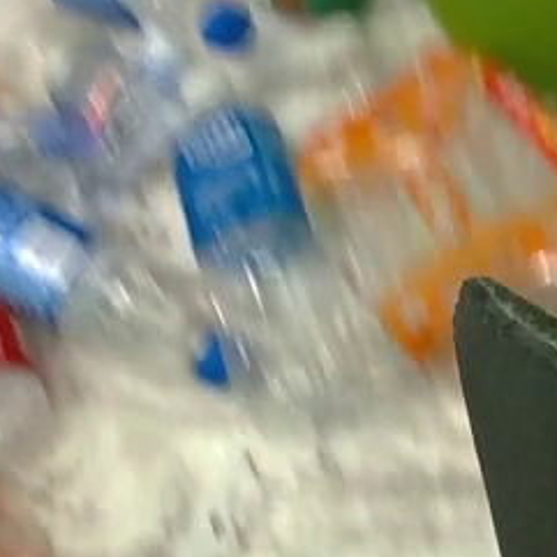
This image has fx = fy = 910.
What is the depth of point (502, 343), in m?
0.12
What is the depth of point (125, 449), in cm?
49.7
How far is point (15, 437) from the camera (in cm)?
49.6
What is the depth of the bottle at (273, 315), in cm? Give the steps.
Actual size ~ 16.1 cm
Edges: (180, 141), (326, 414)
Apparent size = sqrt((326 - 180)**2 + (414 - 141)**2) = 310 px
Depth = focal length * actual size / apparent size = 910 * 16.1 / 310 = 47.3 cm
